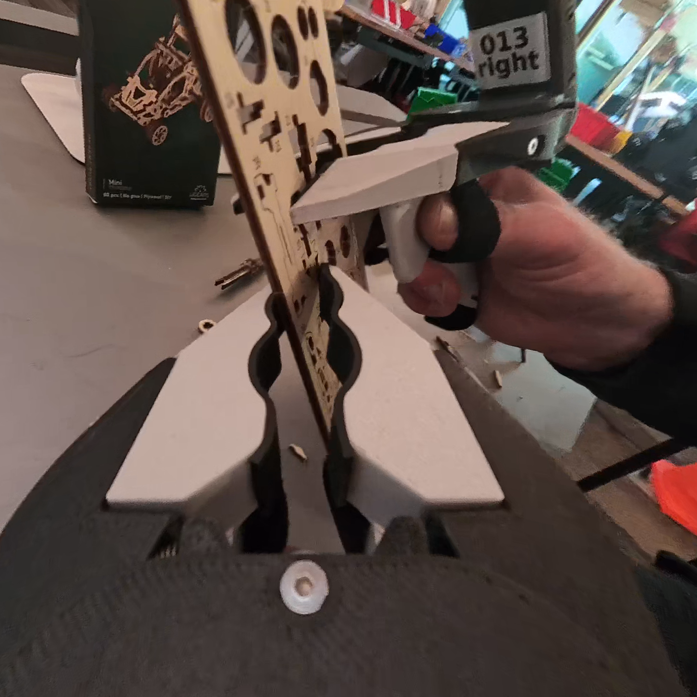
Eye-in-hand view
Q: depth of the dark kit box near (145, 57)
A: 21.7 centimeters
Q: What's the distance from my viewpoint to the surface at (550, 285)?
A: 22.2 centimeters
Q: How far is the surface at (593, 448) from where the picture was taken?
A: 167.9 centimeters
Q: how far away is the surface at (525, 532) from the camera in this shot
A: 6.5 centimeters
Q: Is the surface at (129, 262) nearer to the point the photo was taken from than the surface at (259, 342)?
A: No
Q: Which sits closer to the camera, the surface at (511, 357) or the surface at (325, 273), in this frame?
A: The surface at (325, 273)
